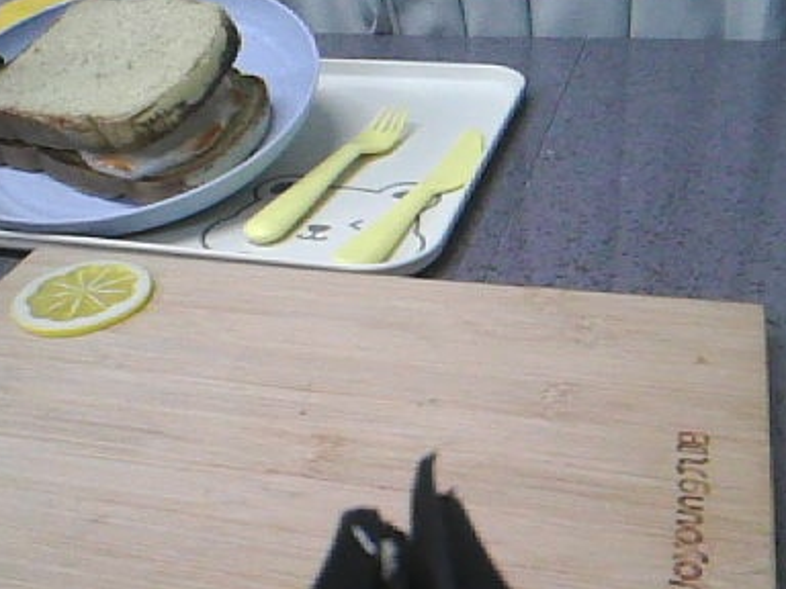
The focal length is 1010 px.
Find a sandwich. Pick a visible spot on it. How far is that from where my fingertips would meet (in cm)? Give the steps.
Where the fingertips would meet: at (412, 582), depth ≈ 11.7 cm
Sandwich: at (127, 103), depth ≈ 49.4 cm
Forward = object depth - fingertip depth = 49.4 - 11.7 = 37.7 cm
Right of the fingertips ≈ -12.9 cm
Down from the fingertips ≈ -13.1 cm
Distance = sqrt(forward^2 + right^2 + down^2) = sqrt(37.7^2 + (-12.9)^2 + (-13.1)^2) = 41.9 cm
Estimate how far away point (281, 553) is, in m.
0.305
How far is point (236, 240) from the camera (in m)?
0.505
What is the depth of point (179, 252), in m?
0.473
